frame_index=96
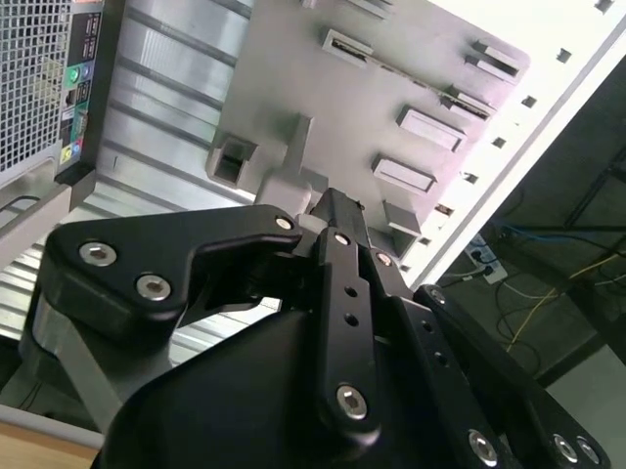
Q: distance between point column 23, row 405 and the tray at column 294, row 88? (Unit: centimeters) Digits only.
222.4
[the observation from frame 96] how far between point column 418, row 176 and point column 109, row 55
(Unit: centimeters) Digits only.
27.7
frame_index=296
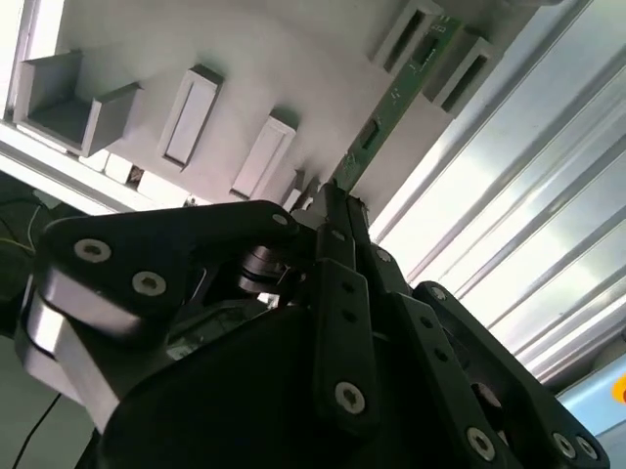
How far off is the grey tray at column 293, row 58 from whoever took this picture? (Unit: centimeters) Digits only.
20.4
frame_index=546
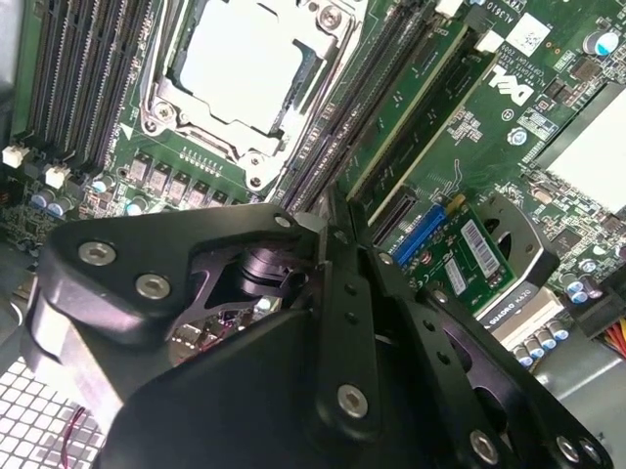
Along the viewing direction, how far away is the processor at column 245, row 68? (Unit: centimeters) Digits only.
16.1
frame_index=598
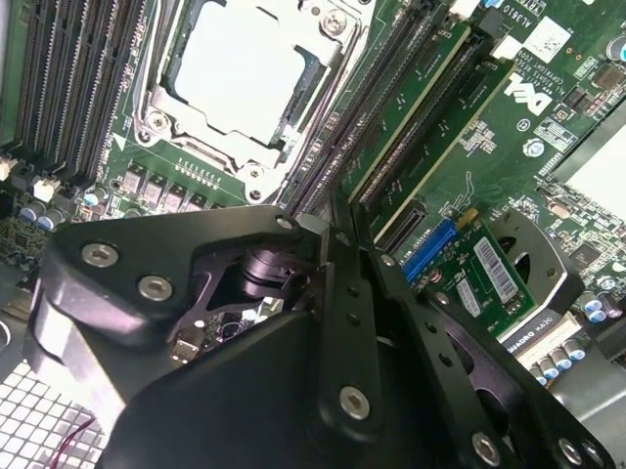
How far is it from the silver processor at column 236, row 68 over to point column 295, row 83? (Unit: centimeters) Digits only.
2.4
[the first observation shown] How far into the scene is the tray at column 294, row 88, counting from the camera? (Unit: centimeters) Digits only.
32.4
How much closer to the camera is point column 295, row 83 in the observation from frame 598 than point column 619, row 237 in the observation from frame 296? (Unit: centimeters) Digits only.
10.4
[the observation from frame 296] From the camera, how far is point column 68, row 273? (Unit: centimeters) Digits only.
6.8
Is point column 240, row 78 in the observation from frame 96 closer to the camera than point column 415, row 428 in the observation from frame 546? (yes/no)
no
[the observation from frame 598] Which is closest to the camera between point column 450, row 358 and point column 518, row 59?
point column 450, row 358
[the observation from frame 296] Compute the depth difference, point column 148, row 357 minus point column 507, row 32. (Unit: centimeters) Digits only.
-12.0
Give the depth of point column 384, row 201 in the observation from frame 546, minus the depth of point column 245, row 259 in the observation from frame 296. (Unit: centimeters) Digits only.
5.4
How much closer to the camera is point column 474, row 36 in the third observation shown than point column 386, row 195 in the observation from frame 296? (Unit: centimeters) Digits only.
10.3
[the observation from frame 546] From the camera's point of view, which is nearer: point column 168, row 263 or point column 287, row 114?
point column 168, row 263
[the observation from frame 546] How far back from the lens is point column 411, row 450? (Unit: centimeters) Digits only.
6.8
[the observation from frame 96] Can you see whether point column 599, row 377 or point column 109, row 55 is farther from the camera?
point column 599, row 377
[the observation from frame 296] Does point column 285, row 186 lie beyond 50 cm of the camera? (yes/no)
no
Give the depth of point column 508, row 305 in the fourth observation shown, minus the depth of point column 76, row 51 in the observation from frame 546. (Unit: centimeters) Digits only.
-3.8
